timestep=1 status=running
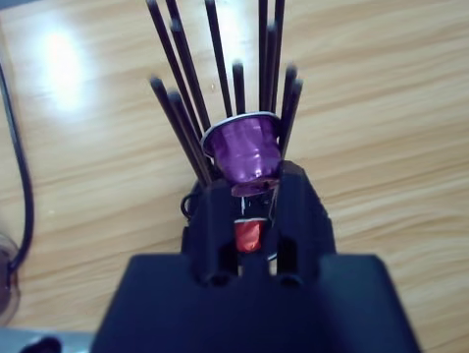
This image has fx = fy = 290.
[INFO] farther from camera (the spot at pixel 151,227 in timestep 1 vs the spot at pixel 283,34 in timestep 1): The spot at pixel 283,34 in timestep 1.
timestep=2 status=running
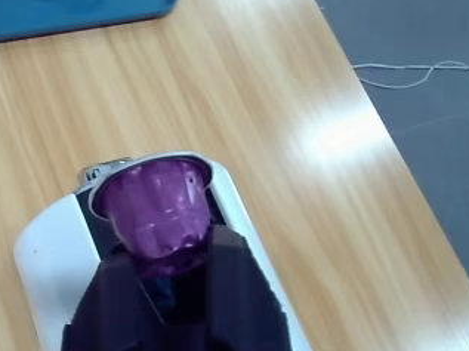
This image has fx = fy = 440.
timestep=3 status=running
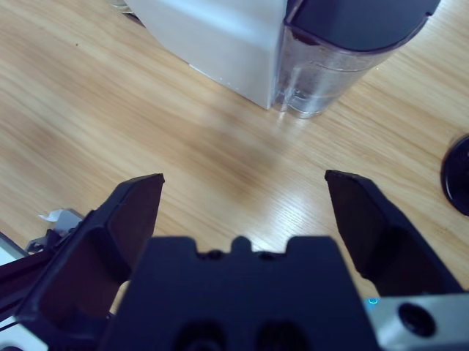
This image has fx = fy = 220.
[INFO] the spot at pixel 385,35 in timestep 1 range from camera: 34.6 centimeters.
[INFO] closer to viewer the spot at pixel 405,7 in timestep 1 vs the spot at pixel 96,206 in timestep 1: The spot at pixel 96,206 in timestep 1.
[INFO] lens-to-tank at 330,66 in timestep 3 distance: 14.2 centimeters.
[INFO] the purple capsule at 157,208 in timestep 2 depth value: 11.3 centimeters.
